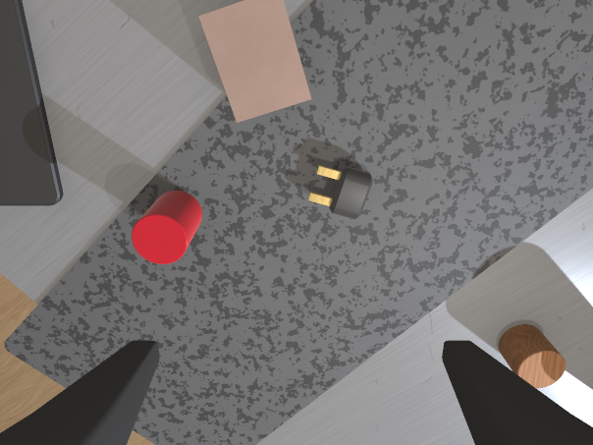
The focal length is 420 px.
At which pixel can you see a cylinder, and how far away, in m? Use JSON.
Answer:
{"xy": [167, 227], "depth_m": 0.290}

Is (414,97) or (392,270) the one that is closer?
(414,97)

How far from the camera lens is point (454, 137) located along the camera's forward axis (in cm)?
32.0

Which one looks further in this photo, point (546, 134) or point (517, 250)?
point (517, 250)

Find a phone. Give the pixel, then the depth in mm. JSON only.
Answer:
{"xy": [16, 111], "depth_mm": 306}

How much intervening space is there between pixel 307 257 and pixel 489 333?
0.617ft

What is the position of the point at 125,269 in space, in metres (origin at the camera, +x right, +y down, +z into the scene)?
(-0.146, 0.040, 0.362)

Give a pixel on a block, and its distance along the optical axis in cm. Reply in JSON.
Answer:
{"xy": [256, 55], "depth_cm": 25.2}

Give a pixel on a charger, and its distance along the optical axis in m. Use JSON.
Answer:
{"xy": [345, 191], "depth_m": 0.317}

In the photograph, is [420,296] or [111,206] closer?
[111,206]

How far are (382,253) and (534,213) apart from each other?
5.01 inches

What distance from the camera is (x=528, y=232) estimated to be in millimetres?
350

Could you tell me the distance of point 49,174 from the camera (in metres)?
0.32

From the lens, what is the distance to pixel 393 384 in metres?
0.41

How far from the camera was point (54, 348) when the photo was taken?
15.48 inches

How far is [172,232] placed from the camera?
291mm

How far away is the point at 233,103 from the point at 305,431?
1.122ft

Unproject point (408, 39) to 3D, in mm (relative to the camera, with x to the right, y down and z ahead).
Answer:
(78, -127, 294)

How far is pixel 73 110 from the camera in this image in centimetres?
31.4

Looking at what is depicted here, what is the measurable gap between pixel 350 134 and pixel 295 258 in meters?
0.11

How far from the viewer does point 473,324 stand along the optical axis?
38.8 cm
